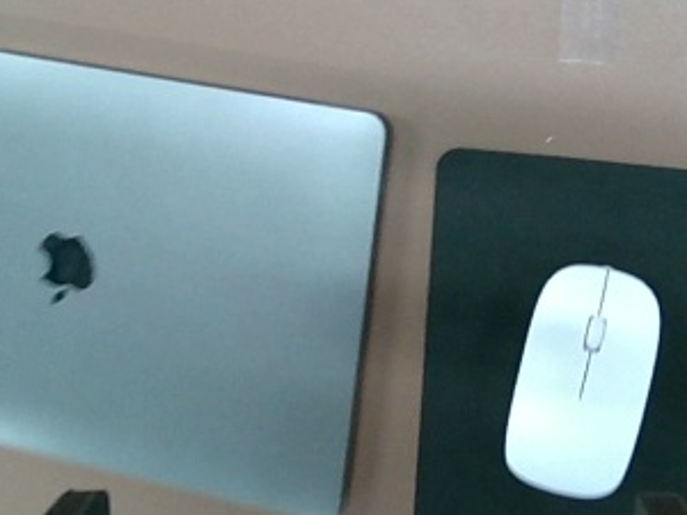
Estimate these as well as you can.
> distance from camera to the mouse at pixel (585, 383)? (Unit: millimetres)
397 millimetres, roughly.
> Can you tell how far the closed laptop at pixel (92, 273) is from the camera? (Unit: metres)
0.458 metres, roughly.
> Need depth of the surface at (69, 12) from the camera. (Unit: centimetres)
Approximately 43.4 centimetres.
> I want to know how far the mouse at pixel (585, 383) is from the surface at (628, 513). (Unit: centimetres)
That's roughly 7.8 centimetres.
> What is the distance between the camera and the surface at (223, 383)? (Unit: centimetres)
45.5 centimetres or so.
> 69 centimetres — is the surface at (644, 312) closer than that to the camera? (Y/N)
Y
